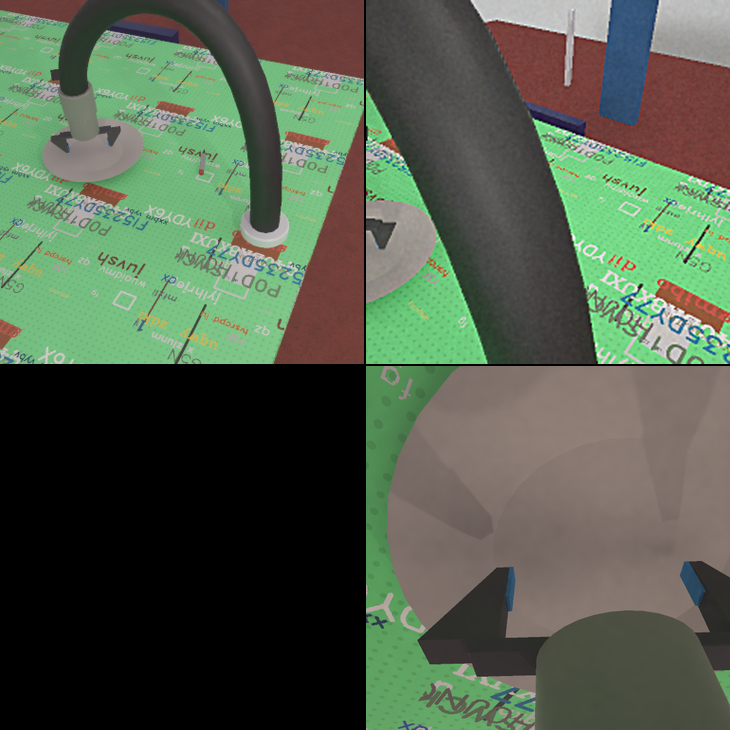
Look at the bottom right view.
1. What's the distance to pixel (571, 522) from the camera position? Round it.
15 centimeters
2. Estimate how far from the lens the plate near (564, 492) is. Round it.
14 centimeters
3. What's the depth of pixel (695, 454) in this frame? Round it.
13 centimeters
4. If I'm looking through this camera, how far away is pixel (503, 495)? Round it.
14 centimeters
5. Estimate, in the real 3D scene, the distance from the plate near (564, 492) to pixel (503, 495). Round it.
3 centimeters
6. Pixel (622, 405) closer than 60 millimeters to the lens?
no
